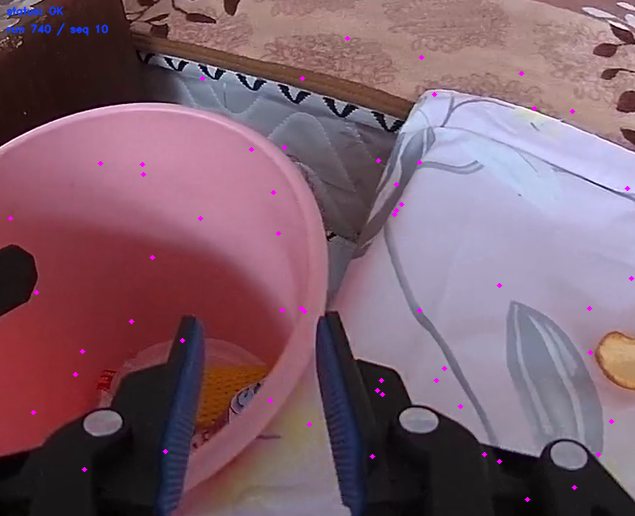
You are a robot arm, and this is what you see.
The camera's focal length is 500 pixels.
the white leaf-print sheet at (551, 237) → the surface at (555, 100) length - 11.8 centimetres.
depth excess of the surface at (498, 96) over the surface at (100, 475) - 23.4 centimetres.
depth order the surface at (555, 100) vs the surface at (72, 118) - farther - The surface at (555, 100).
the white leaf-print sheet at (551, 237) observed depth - 23.7 centimetres.
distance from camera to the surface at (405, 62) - 33.0 centimetres.
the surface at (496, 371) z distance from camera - 20.0 centimetres.
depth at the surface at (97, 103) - 35.9 centimetres.
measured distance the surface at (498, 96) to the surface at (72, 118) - 26.8 centimetres.
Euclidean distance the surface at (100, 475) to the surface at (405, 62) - 32.8 centimetres.
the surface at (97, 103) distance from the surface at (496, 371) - 34.4 centimetres.
